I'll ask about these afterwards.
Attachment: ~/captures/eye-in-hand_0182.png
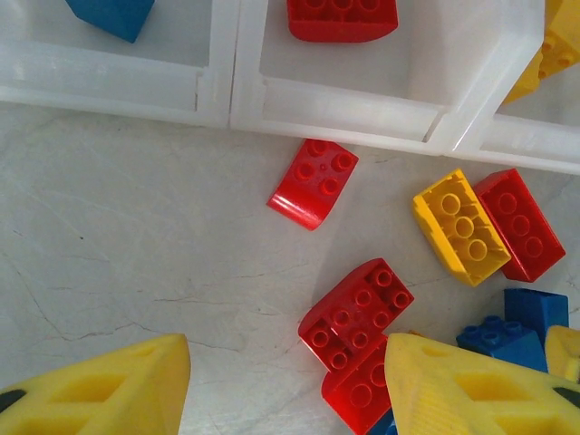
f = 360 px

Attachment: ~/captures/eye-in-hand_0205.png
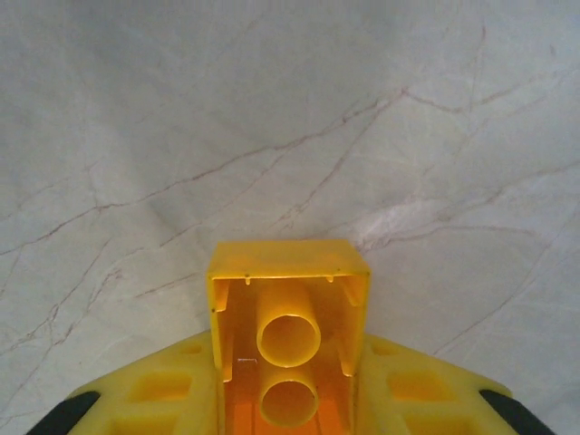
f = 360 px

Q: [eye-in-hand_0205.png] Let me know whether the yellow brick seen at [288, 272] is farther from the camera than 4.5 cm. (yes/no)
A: yes
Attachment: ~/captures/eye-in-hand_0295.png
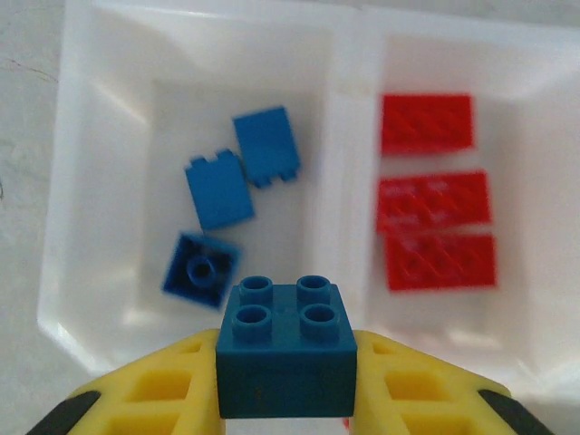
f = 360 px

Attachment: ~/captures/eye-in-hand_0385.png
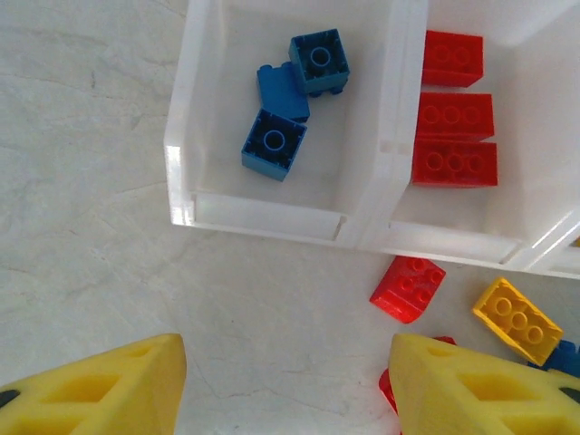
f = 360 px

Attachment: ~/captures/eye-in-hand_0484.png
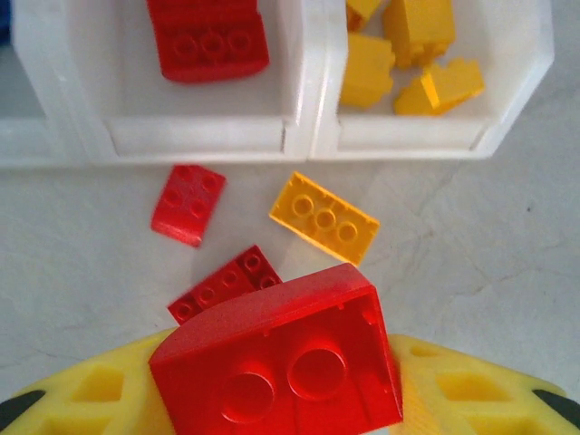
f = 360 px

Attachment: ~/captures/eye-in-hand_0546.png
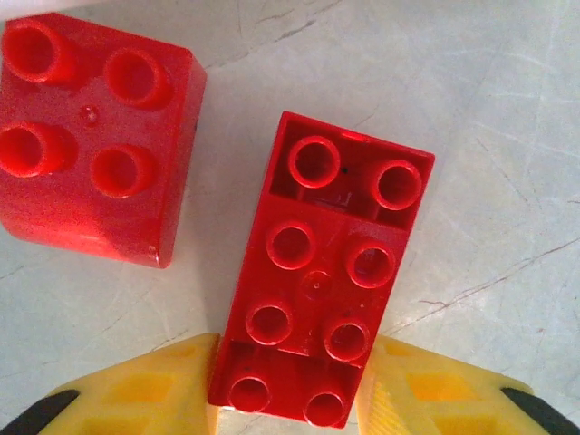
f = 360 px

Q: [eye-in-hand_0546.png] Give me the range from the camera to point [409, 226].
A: 7.0 cm or so.
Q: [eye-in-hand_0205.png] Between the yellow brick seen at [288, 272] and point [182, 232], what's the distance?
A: They're about 3.2 cm apart.
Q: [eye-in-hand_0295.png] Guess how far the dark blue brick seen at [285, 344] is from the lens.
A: Its depth is about 7.8 cm.
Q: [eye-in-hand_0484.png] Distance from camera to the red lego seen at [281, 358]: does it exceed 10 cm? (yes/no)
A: no
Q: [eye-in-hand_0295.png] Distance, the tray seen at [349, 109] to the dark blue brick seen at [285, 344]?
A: 10.4 cm or so.
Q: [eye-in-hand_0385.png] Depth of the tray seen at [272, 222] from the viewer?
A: Roughly 22.3 cm from the viewpoint.
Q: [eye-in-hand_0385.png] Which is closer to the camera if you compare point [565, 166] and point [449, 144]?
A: I'd say point [565, 166].
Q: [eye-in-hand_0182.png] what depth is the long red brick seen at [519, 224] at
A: I'd say 21.7 cm.
